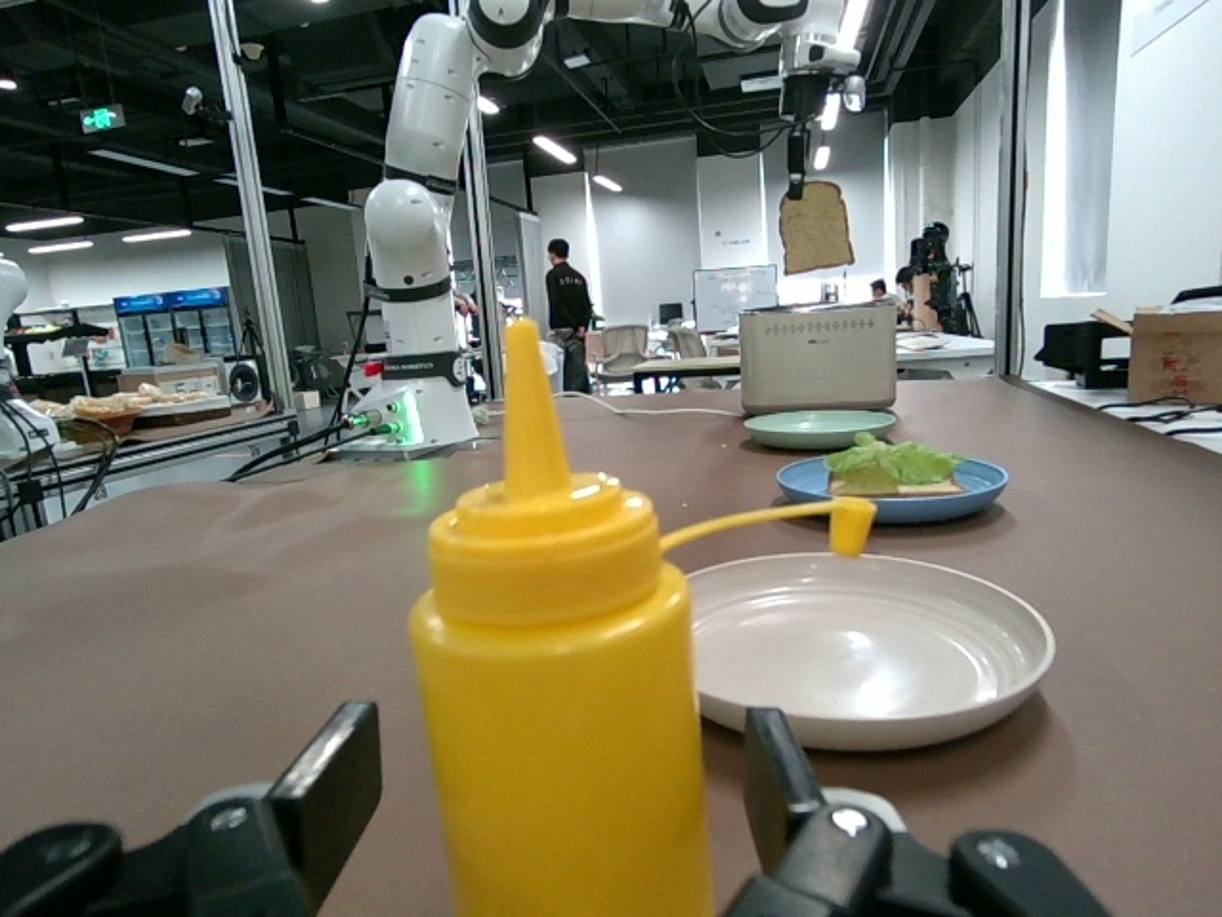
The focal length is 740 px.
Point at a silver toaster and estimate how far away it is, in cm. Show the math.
Pixel: (812, 358)
Endpoints: (742, 361), (894, 355)
Apparent size = sqrt((894 - 742)^2 + (361 - 355)^2) = 152 px
Real size ≈ 24.2 cm
Distance = focal length * real size / apparent size = 740 * 24.2 / 152 = 117.8 cm
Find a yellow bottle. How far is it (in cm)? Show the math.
Pixel: (554, 621)
Endpoints: (412, 635), (688, 612)
Apparent size = sqrt((688 - 412)^2 + (635 - 612)^2) = 277 px
Real size ≈ 4.3 cm
Distance = focal length * real size / apparent size = 740 * 4.3 / 277 = 11.5 cm
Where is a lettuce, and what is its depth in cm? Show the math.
Pixel: (875, 467)
Endpoints: (825, 463), (959, 463)
Apparent size = 959 - 825 = 134 px
Real size ≈ 11.5 cm
Distance = focal length * real size / apparent size = 740 * 11.5 / 134 = 63.5 cm
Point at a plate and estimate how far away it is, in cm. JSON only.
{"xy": [884, 654], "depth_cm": 36.9}
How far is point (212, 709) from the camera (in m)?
0.373
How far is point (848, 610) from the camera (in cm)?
42.1
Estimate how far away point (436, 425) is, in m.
1.149
